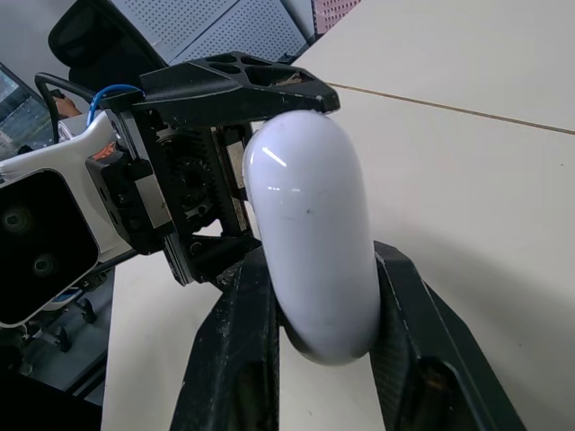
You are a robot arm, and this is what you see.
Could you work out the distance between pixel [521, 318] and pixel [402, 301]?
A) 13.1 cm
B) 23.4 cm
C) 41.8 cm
A
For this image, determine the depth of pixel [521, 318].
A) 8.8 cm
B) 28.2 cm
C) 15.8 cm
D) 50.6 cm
C
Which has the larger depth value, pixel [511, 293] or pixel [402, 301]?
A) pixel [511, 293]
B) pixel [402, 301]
A
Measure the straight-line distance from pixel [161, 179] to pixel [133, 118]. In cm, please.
2.3 cm
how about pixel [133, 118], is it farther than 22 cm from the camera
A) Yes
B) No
B
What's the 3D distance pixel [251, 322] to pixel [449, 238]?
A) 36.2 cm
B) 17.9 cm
B
